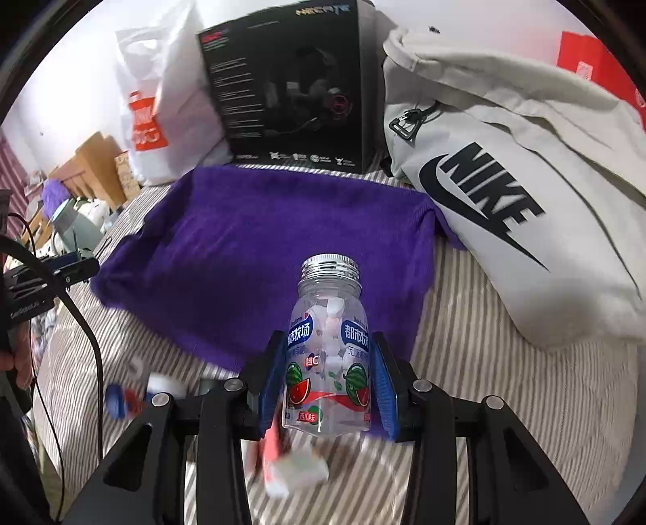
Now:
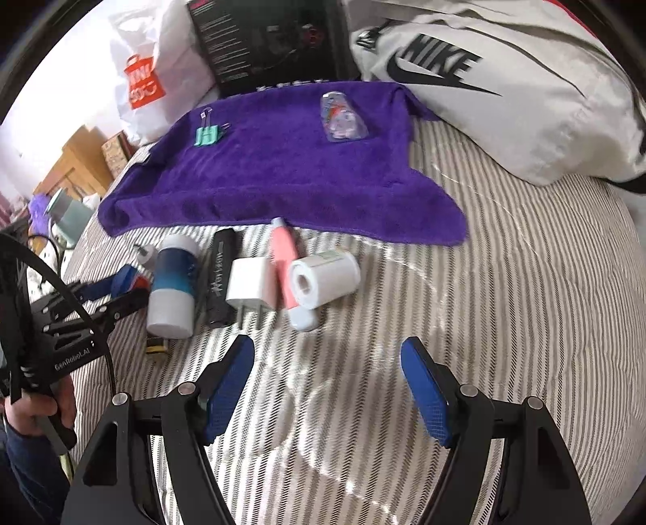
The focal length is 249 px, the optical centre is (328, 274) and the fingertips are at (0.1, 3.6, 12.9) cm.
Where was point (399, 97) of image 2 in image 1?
[429, 222]
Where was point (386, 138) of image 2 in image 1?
[402, 275]
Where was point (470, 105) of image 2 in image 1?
[507, 266]
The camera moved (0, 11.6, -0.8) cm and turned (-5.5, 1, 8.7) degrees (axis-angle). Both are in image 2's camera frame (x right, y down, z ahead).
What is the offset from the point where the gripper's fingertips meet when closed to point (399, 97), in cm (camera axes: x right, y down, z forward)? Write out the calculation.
In image 1: (429, 222)
Lens distortion: too large to triangulate
Depth by eye ≈ 20.9 cm
Right of the camera ≈ 7.7 cm
Down from the camera ≈ -19.0 cm
Offset = (right, down, depth) - fingertips = (7.7, -19.0, 20.9) - (0.1, 3.6, 12.9) = (7.6, -22.6, 8.0) cm
Would the fingertips close on that exact spot? no
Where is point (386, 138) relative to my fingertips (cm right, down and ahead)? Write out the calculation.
In image 1: (402, 275)
Lens distortion: too large to triangulate
Depth by eye ≈ 22.0 cm
Right of the camera ≈ 5.9 cm
Down from the camera ≈ -13.8 cm
Offset = (right, down, depth) - fingertips = (5.9, -13.8, 22.0) - (0.1, 3.6, 12.9) = (5.8, -17.4, 9.1) cm
Would the fingertips close on that exact spot? no
